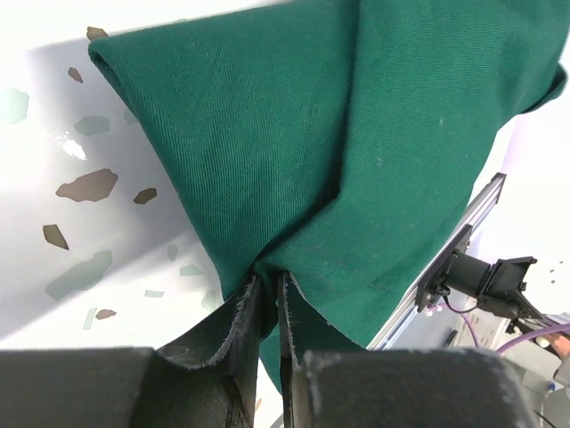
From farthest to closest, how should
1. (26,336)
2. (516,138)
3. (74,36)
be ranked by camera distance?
(516,138) > (26,336) > (74,36)

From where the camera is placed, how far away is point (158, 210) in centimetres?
15.3

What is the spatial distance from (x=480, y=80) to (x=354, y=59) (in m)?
0.091

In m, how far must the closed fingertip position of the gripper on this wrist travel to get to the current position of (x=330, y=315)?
0.070

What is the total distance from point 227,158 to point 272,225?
0.033 m

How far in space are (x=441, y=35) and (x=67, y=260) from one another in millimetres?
195

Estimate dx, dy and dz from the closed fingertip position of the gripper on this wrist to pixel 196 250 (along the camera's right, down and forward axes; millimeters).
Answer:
(-40, -7, 30)

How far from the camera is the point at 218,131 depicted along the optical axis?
0.124 metres

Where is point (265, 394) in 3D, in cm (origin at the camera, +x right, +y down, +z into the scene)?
(-2.1, 15.0, 29.1)

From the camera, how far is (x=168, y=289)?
17.3 cm

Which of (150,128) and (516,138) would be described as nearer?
(150,128)

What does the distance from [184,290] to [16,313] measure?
7.2 cm

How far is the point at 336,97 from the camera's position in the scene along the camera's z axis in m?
0.151

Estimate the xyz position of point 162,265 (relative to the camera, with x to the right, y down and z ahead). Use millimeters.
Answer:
(-61, 23, 165)

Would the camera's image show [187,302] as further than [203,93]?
Yes

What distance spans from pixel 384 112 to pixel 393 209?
0.055 m

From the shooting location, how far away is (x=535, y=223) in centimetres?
74.7

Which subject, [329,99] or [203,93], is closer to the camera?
[203,93]

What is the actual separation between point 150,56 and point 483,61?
17.7cm

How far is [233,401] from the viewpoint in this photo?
0.250 feet

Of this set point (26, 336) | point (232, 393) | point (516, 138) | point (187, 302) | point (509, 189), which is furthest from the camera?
point (509, 189)

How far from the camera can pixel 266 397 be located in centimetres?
29.3

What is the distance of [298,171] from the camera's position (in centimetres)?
14.7

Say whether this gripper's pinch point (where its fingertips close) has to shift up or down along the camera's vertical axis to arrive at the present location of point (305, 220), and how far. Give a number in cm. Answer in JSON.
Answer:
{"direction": "up", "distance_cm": 2.3}

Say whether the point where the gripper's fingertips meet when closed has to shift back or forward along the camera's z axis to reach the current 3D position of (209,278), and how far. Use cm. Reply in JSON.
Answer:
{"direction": "forward", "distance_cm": 4.4}

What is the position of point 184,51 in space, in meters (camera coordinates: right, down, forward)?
(-0.036, -0.056, 0.116)

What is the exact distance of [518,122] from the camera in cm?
67.1
